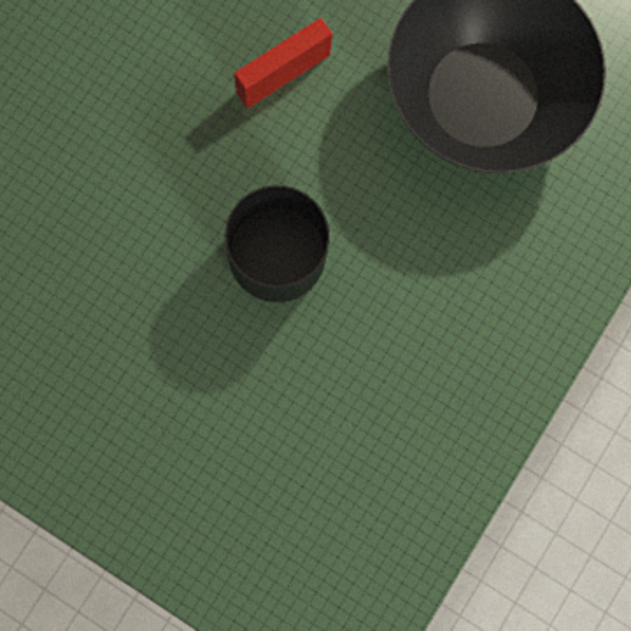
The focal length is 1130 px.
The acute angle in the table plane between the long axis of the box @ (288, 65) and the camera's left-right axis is 34°.
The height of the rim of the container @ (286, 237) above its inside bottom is 62 mm.
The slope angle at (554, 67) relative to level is 49°.
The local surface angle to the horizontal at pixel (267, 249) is 0°.
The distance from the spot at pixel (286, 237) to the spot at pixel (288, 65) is 139 mm.
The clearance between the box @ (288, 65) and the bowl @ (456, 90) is 51 mm.
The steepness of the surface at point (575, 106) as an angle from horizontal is 57°.
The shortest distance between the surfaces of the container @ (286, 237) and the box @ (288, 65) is 87 mm.
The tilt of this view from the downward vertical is 10°.
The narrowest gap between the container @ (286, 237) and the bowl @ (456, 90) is 93 mm.
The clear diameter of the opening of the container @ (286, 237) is 77 mm.
